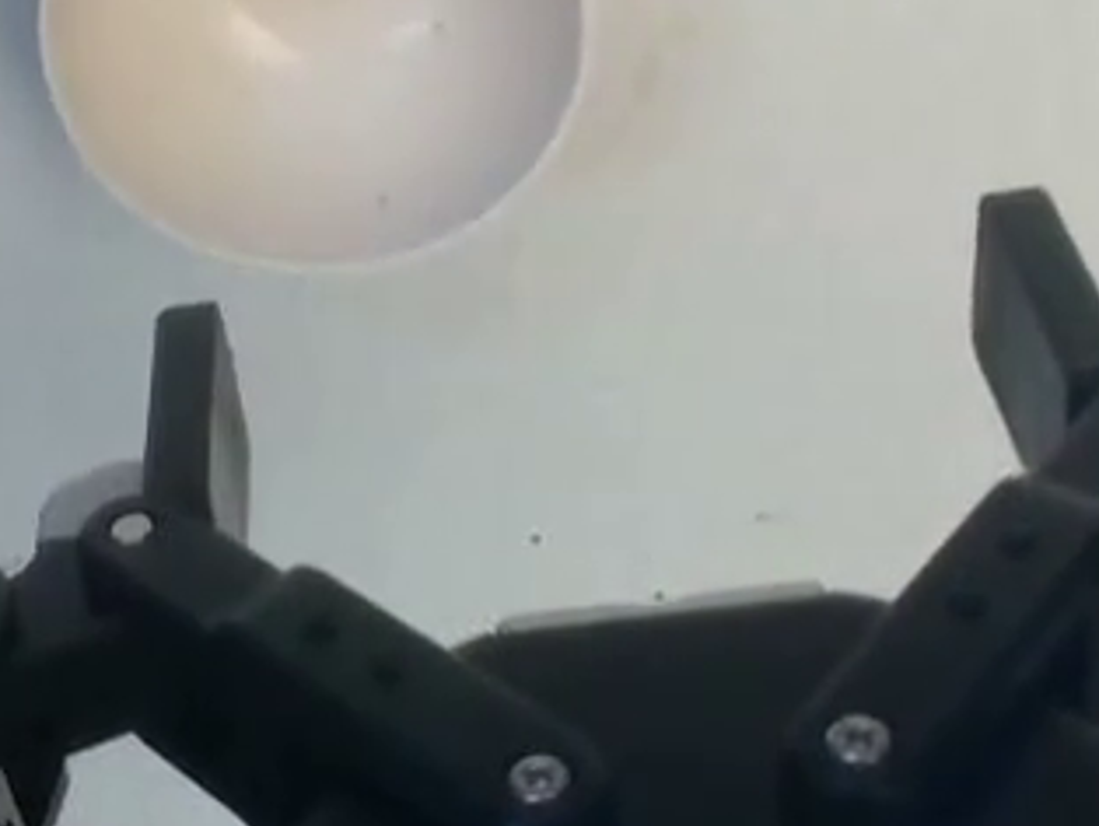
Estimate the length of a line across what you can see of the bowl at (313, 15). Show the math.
Real size ~ 11.6 cm
Edge pixels: (40, 22), (582, 22)
Size in pixels = 582 - 40 = 542 px
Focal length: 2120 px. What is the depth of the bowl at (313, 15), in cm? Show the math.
Distance from the camera = focal length * real size / size in pixels = 2120 * 11.6 / 542 = 45.4 cm
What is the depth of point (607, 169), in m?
0.542
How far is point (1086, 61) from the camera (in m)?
0.519
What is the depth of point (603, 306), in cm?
57.2
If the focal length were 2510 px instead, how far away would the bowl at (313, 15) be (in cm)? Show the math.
Distance from the camera = focal length * real size / size in pixels = 2510 * 11.6 / 542 = 53.7 cm
